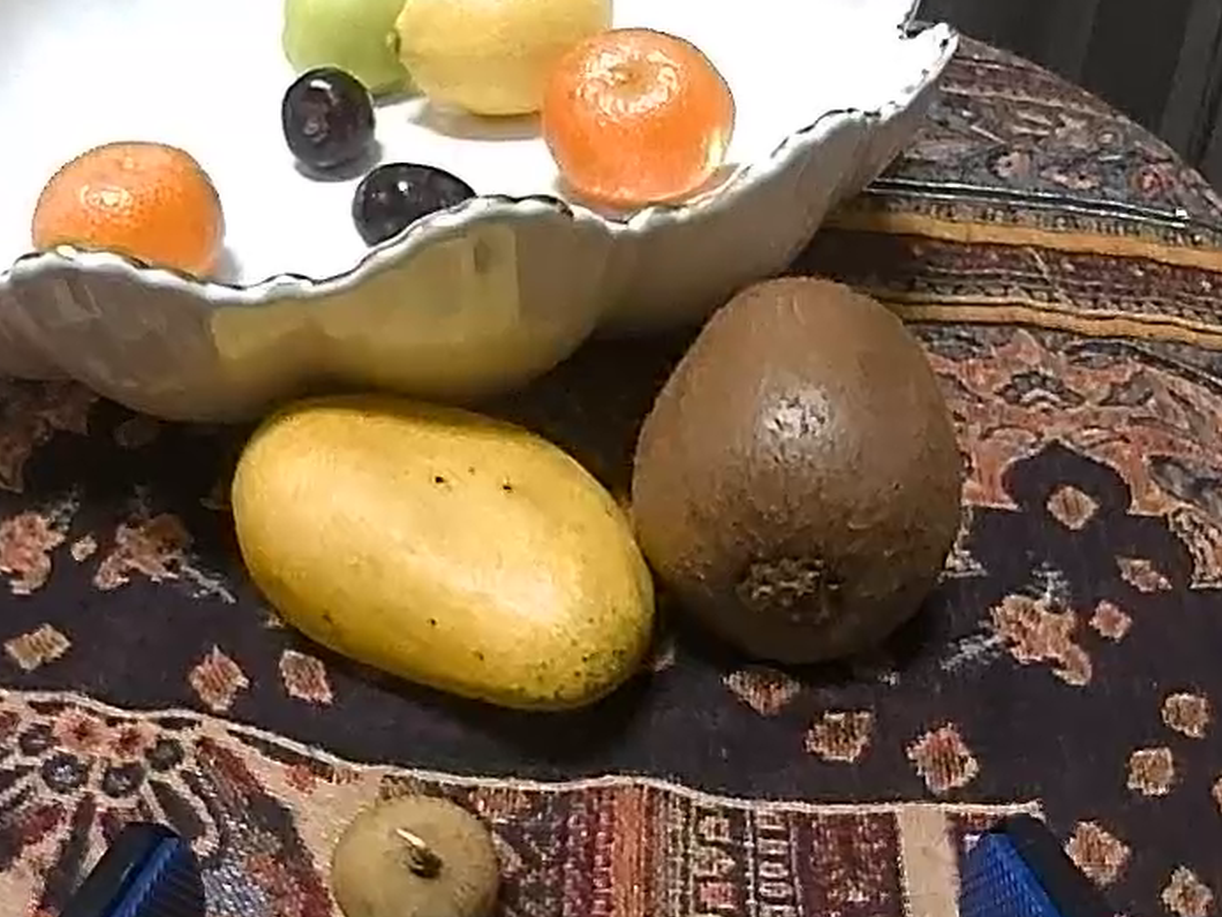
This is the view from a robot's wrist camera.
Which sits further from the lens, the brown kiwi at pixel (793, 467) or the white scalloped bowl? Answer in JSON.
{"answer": "white scalloped bowl"}
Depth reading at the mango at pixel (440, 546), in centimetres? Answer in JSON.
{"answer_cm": 16.1}
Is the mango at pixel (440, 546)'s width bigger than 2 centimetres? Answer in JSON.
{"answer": true}
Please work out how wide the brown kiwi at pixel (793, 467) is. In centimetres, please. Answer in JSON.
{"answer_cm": 5.0}
